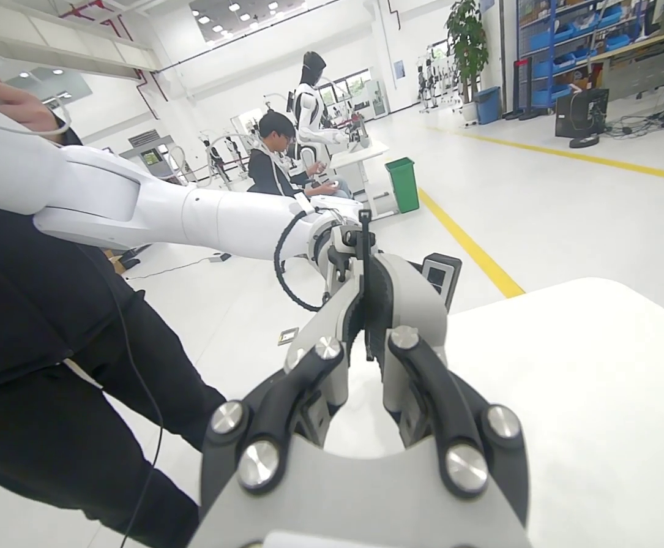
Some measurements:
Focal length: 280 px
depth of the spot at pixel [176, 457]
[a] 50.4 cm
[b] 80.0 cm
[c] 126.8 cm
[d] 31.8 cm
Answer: c
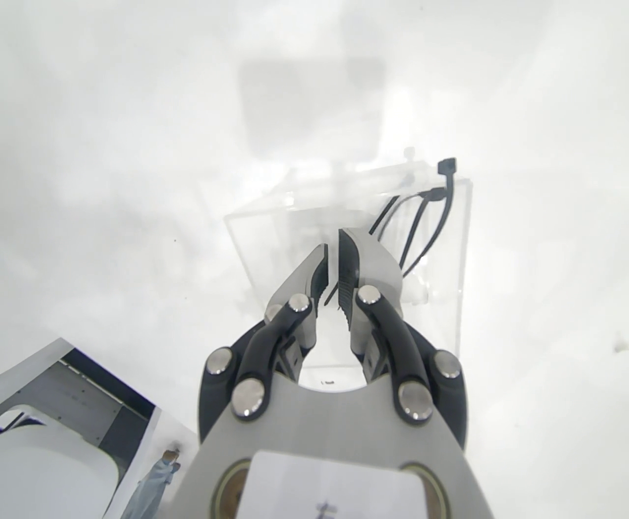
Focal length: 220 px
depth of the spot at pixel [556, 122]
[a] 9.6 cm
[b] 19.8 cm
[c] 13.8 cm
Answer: a
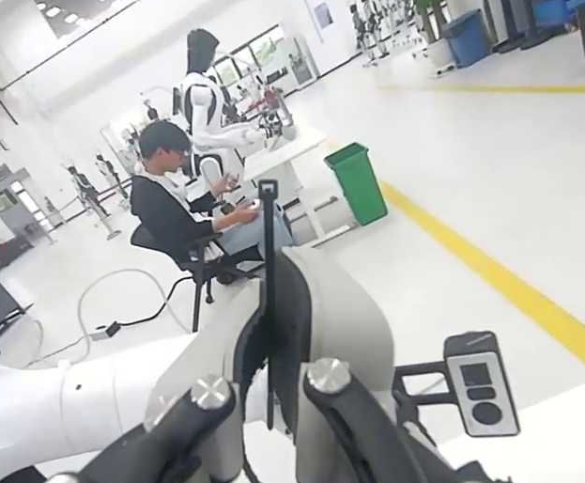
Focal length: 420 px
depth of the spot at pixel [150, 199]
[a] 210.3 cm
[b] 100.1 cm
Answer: a
